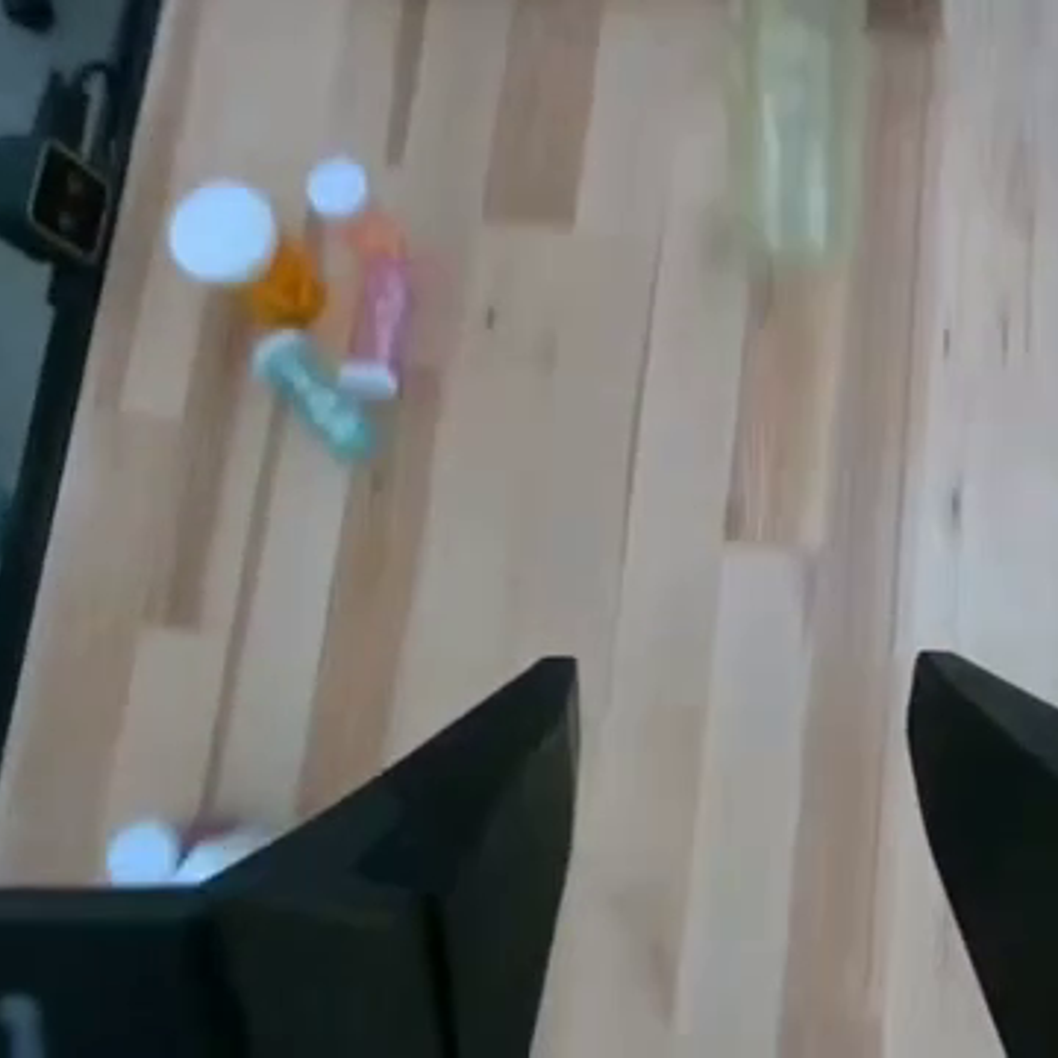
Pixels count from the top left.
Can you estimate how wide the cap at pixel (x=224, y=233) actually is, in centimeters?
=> Something like 4.7 cm.
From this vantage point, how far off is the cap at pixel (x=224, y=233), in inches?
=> 15.6 in from the camera.
